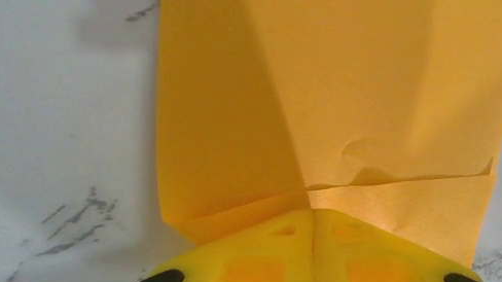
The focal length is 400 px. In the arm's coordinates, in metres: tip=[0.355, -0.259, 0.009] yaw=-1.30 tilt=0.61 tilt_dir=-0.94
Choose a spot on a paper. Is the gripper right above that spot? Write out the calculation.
Paper: at (350, 1)
Where the gripper would land: (313, 230)
Error right in the image ~ 0.008 m
Error up in the image ~ 0.052 m
Image right, in the arm's axes = (cos(yaw), sin(yaw)) = (cos(-1.30), sin(-1.30)) = (0.267, -0.964)
Image up, in the arm's axes = (-sin(yaw), cos(yaw)) = (0.964, 0.267)
Move = error right * image right + error up * image up = 0.008 * (0.267, -0.964) + 0.052 * (0.964, 0.267) = (0.052, 0.006) m
Goal = tip + move = (0.355, -0.259) + (0.052, 0.006) = (0.407, -0.253) m
Length of the move = sqrt(0.052**2 + 0.006**2) = 0.052 m
Lined up (within 0.02 m)? 0.052 >= 0.02, so no
